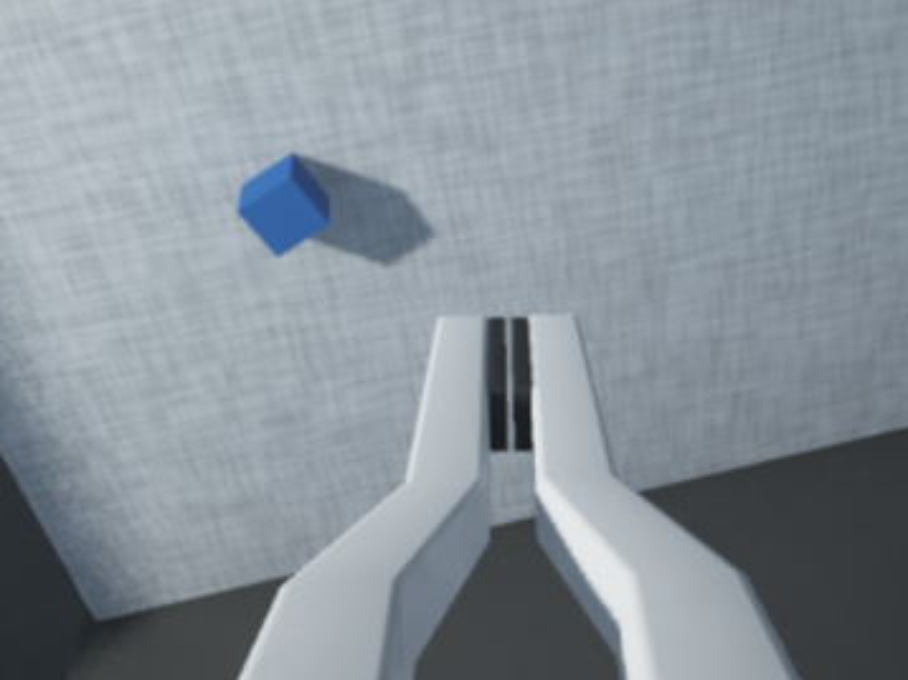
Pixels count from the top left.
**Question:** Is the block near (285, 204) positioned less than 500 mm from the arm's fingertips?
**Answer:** yes

